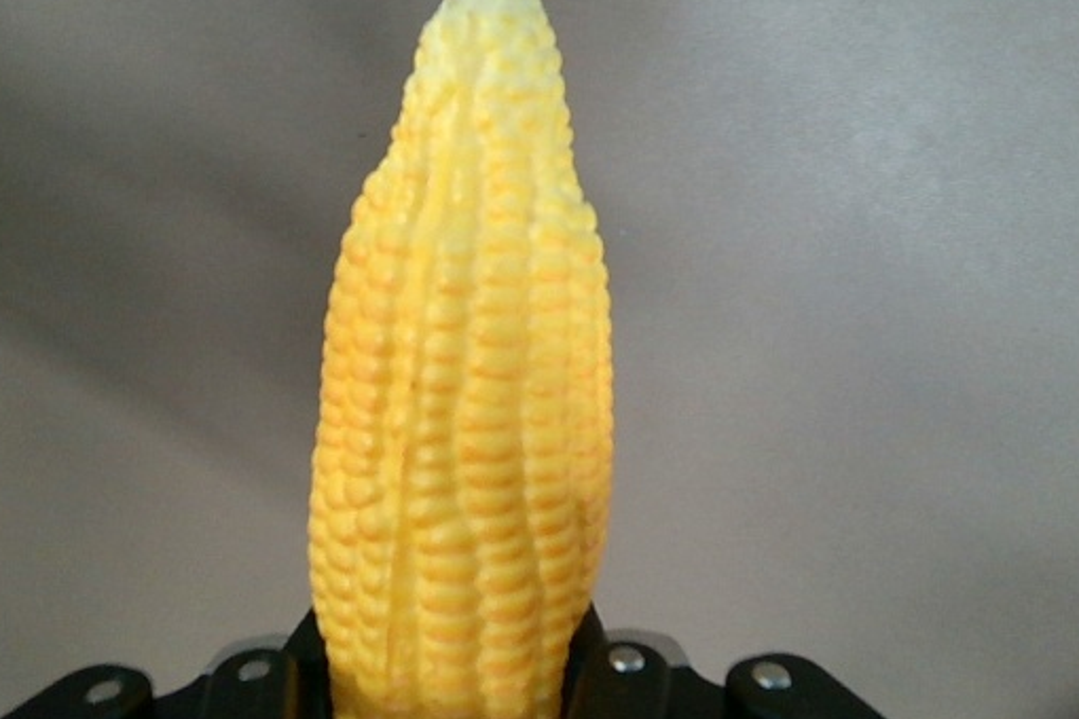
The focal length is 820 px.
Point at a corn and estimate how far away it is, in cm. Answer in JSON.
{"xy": [464, 428], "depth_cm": 10.9}
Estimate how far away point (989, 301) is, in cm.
28.5
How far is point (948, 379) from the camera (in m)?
0.30
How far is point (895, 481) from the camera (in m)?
0.31
